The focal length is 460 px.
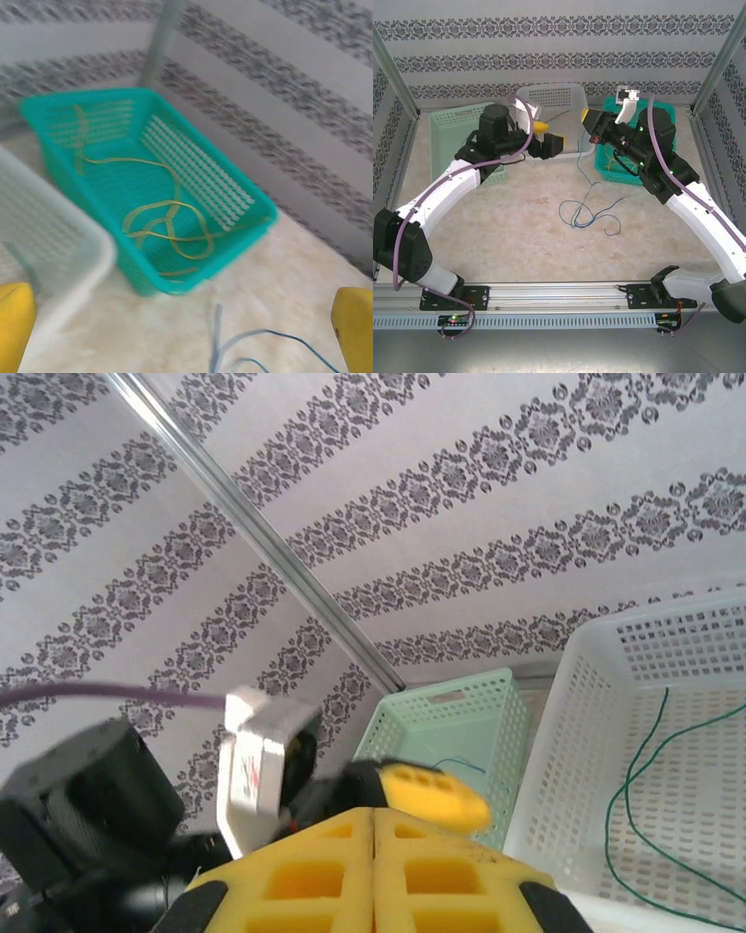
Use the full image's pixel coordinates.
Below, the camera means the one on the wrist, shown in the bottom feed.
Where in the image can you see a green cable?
(626,787)

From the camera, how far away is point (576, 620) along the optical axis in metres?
0.62

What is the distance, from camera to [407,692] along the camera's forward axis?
2.496 feet

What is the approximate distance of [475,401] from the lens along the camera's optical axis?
47.5 cm

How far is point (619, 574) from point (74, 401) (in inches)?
30.91

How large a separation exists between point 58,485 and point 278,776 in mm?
675

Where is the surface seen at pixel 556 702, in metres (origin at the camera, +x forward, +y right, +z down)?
(0.514, 0.206, 0.050)

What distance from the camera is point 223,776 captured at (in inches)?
7.52

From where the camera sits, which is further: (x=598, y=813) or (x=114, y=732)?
(x=598, y=813)

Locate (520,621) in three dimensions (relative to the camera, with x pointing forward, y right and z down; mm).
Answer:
(677, 217, -55)

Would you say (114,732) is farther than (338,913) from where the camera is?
Yes

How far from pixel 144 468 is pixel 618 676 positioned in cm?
75.7

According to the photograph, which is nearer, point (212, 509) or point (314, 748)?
point (314, 748)

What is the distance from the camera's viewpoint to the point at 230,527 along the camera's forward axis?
80.1 centimetres

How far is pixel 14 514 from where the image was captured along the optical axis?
1.992 ft

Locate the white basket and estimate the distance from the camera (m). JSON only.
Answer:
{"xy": [700, 653], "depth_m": 0.513}

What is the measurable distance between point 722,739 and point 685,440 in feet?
0.97

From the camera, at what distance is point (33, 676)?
1.992 ft

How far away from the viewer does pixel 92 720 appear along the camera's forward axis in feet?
2.12
